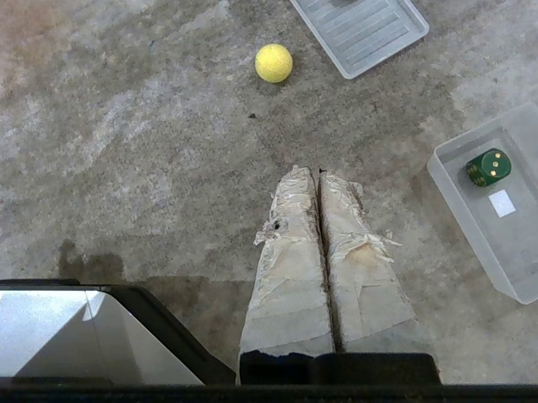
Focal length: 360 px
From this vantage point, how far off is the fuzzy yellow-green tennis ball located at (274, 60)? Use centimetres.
61.7 cm, roughly.
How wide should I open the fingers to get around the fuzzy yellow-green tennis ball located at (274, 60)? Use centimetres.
6.4 cm, roughly.
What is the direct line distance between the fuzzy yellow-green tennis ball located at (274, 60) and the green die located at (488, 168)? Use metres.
Looks like 0.393 m.
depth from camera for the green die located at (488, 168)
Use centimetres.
It's roughly 57.0 cm from the lens.
